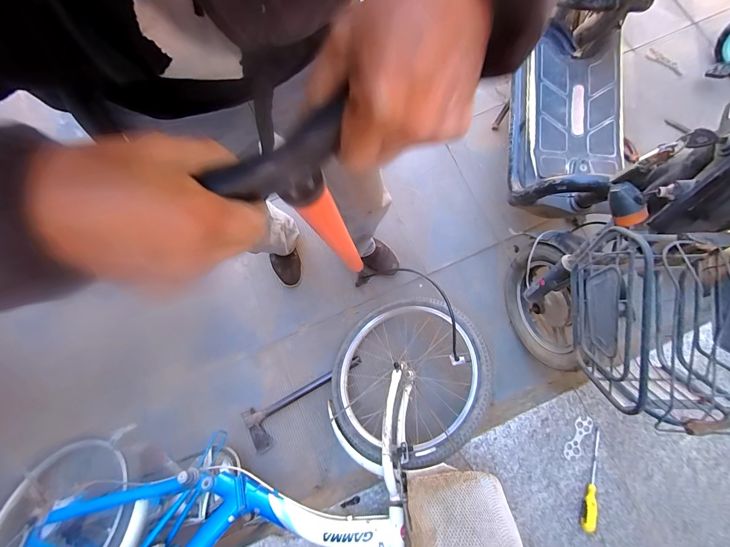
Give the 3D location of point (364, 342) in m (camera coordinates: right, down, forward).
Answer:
(-0.002, 0.229, 1.071)

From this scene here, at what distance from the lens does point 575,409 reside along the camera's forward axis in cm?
85.5

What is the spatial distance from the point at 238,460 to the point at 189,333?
0.47m

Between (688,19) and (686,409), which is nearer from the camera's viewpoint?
(686,409)

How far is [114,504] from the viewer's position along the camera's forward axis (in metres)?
0.86

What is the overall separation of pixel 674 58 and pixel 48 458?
2457 mm

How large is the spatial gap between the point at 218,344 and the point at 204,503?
46.7cm

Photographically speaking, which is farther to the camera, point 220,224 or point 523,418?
point 523,418

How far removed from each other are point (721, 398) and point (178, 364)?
1.37m

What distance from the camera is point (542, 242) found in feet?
2.88

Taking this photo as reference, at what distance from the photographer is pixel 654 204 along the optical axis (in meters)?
0.57

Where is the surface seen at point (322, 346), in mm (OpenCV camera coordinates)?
(-144, 249, 1098)

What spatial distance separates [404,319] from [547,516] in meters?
0.60

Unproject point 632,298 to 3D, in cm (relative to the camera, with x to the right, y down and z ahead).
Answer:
(42.7, 4.0, 51.7)

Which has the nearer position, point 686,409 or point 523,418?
point 686,409

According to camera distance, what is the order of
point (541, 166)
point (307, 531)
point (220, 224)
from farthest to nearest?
point (541, 166), point (307, 531), point (220, 224)

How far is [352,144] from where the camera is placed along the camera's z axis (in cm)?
18.3

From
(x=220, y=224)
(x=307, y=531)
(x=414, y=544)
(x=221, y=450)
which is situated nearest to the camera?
(x=220, y=224)

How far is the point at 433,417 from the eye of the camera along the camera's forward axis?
835 millimetres

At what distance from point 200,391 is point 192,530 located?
0.38 meters

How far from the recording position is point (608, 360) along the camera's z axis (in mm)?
557

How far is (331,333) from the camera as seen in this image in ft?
3.63

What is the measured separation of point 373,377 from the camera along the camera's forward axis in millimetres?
1024
